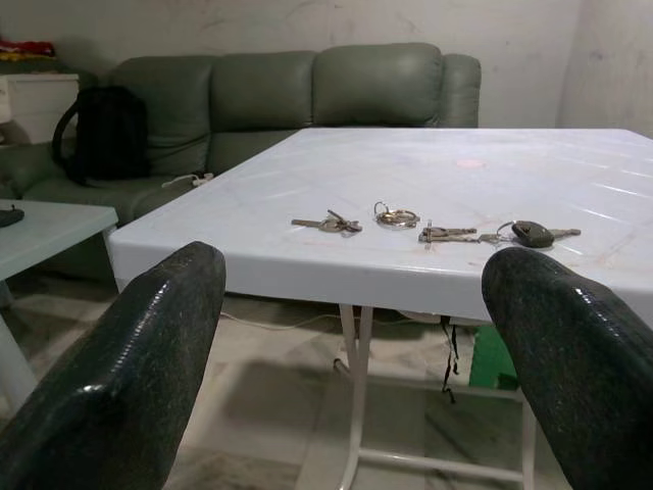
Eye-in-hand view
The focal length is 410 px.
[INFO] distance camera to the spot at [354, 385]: 87.5 cm
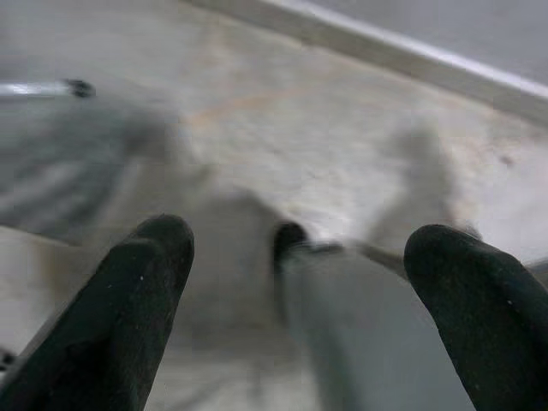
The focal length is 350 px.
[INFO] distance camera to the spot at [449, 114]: 66.5 cm
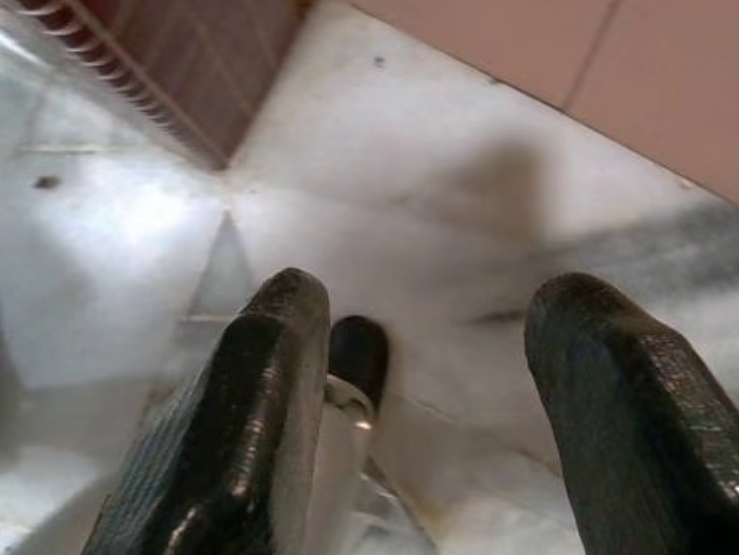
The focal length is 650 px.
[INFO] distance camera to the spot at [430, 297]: 66.1 cm
